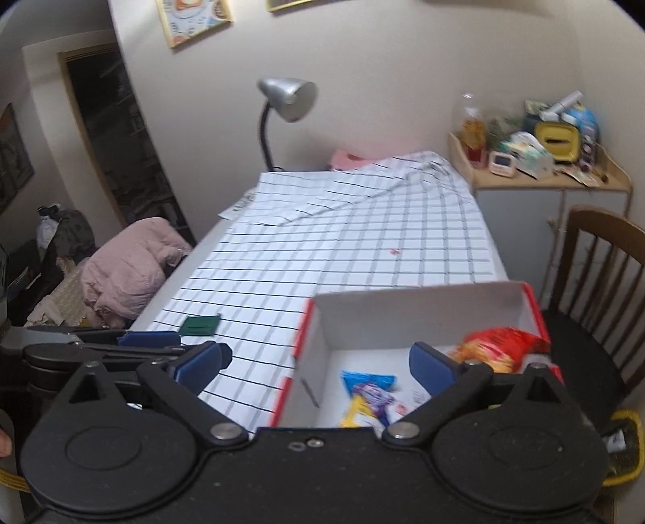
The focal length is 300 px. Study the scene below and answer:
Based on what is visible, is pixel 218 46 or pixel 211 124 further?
pixel 211 124

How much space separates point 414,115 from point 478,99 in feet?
0.800

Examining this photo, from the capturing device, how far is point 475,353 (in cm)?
24.1

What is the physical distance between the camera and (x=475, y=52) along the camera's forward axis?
0.702 meters

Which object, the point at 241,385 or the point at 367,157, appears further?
the point at 367,157

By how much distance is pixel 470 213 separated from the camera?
0.641 metres

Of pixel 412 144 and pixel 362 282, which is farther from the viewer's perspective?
pixel 412 144

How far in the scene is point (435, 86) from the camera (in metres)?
0.825

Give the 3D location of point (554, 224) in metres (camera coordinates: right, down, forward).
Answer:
(0.707, -0.150, 0.681)

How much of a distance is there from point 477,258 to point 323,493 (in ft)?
1.874

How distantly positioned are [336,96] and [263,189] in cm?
43.4

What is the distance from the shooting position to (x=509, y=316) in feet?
1.093

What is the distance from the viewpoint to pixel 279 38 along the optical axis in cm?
82.6

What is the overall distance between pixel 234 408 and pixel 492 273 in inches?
19.10

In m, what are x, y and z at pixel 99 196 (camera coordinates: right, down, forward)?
(-1.676, -0.602, 1.812)

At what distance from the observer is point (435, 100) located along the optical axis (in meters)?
0.859

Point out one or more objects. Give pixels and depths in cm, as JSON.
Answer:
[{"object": "pink jacket", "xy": [125, 266], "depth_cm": 106.0}, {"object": "blue-and-yellow packet", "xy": [367, 395], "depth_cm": 31.5}, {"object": "red-orange snack bag", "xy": [500, 347], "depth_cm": 23.5}, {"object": "green packet", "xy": [200, 325], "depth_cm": 54.8}]

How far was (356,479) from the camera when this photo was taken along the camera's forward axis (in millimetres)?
44
